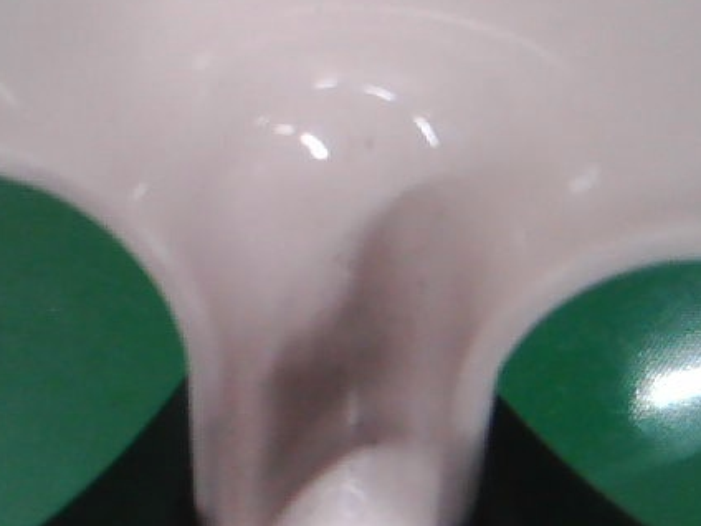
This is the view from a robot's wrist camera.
**Question:** For this image, determine the depth of the spot at 653,103.
**Answer:** 11.8 cm.

**Question:** Tell me the distance from the viewpoint to the spot at 235,346.
**Answer:** 14.5 cm.

**Question:** Could you estimate how far the spot at 138,161 is from the camera?
**Answer:** 15.9 cm.

**Question:** Guess how far the spot at 214,186 is from the lens.
**Answer:** 13.6 cm.

**Question:** What is the depth value of the spot at 15,7?
**Answer:** 11.9 cm.

**Question:** Estimate depth: the spot at 602,502.
**Answer:** 8.0 cm.

**Question:** Guess how far the spot at 275,521 is from the lens.
**Answer:** 10.1 cm.

**Question:** If I drew a straight line from the spot at 15,7 to the spot at 214,186, how long would it be?
**Answer:** 4.1 cm.

